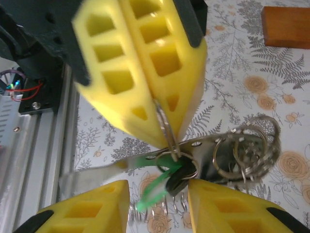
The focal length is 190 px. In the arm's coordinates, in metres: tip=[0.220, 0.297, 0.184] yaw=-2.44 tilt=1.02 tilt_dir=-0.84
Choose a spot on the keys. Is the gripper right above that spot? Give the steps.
Keys: pixel (191, 165)
Where the gripper would land: (164, 219)
Error right in the image ≈ 0.016 m
Error up in the image ≈ 0.008 m
Image right, in the arm's axes = (cos(yaw), sin(yaw)) = (cos(-2.44), sin(-2.44)) = (-0.764, -0.645)
Image up, in the arm's axes = (-sin(yaw), cos(yaw)) = (0.645, -0.764)
Move = error right * image right + error up * image up = 0.016 * (-0.764, -0.645) + 0.008 * (0.645, -0.764) = (-0.007, -0.016) m
Goal = tip + move = (0.220, 0.297) + (-0.007, -0.016) = (0.213, 0.281) m
Length of the move = sqrt((-0.007)^2 + (-0.016)^2) = 0.017 m
Lined up (within 0.02 m)? 0.017 < 0.02, so yes
